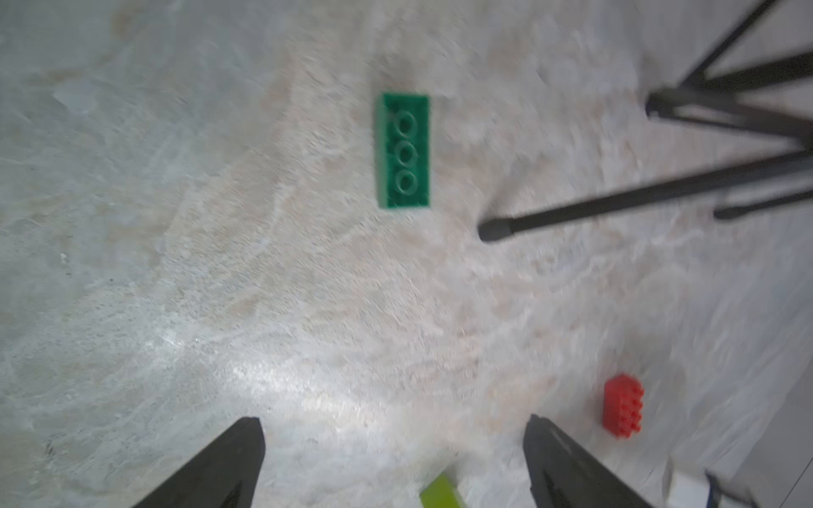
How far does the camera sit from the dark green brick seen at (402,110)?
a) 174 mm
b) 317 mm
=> a
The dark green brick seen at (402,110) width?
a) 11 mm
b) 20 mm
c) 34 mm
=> c
